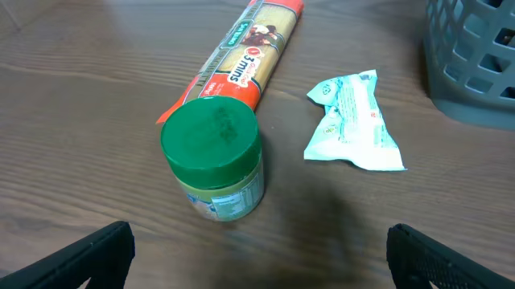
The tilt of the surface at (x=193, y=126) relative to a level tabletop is 3 deg.
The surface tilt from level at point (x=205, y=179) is 85 deg.
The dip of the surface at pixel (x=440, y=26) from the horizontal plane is 85 deg.
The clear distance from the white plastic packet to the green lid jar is 0.04 m.
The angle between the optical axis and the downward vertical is 39 deg.
